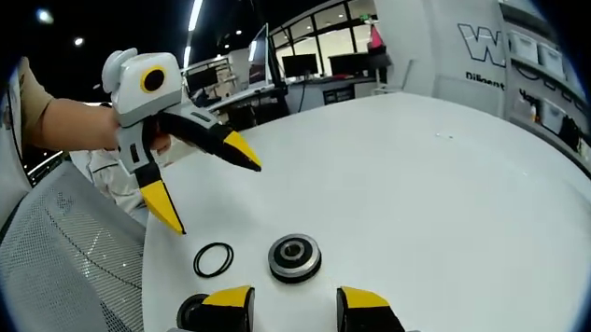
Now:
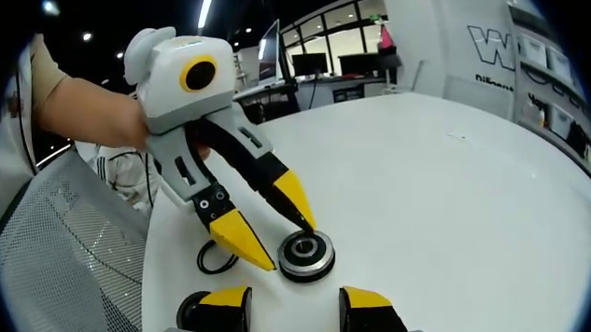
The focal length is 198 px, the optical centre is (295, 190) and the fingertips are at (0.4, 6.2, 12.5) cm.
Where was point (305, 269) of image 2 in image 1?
[294, 270]
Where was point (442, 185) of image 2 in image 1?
[429, 185]
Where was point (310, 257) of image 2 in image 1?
[298, 260]
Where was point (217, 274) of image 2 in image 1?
[212, 278]
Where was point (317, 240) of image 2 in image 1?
[304, 243]
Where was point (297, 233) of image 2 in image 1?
[285, 238]
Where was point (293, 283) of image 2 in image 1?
[284, 284]
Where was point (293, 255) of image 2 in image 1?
[282, 258]
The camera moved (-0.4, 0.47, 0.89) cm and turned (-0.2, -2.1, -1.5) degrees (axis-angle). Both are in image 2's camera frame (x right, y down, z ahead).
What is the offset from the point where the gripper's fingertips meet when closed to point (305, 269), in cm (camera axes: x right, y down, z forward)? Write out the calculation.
In image 1: (294, 270)
Lens distortion: small
With the camera's turn undone = (294, 270) rotated by (0.2, 2.1, 1.5) degrees = (299, 269)
Parallax in x = 299 - 305 = -6 px, too small to triangulate
Estimated depth ≈ 12.8 cm
Right of the camera ≈ 0.7 cm
Down from the camera ≈ 5.4 cm
Offset = (right, down, depth) - fingertips = (0.7, 5.4, 12.8) - (0.4, 6.2, 12.5) = (0.3, -0.8, 0.3) cm
Would closing now pinch that exact spot? yes
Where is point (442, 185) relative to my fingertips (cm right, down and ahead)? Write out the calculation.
In image 1: (429, 185)
Lens distortion: too large to triangulate
Estimated depth ≈ 19.6 cm
Right of the camera ≈ 18.2 cm
Down from the camera ≈ -0.7 cm
Offset = (right, down, depth) - fingertips = (18.2, -0.7, 19.6) - (0.4, 6.2, 12.5) = (17.8, -6.9, 7.1) cm
Would closing now pinch that exact spot? no
